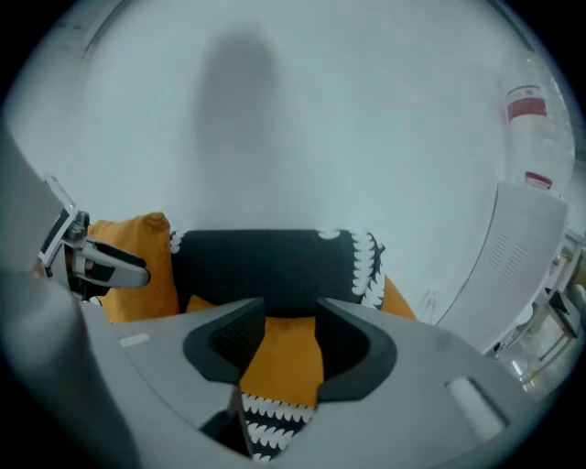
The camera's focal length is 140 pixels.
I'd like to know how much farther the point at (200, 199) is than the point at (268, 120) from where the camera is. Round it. It's 0.08m deeper.
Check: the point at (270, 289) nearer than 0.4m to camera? Yes.
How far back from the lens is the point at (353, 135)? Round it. About 0.22m.
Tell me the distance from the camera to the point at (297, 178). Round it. 0.27m.
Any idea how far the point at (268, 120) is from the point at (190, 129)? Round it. Around 0.19m, point to point.
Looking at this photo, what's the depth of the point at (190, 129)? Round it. It's 0.24m away.
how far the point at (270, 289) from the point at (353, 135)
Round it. It comes to 0.35m.
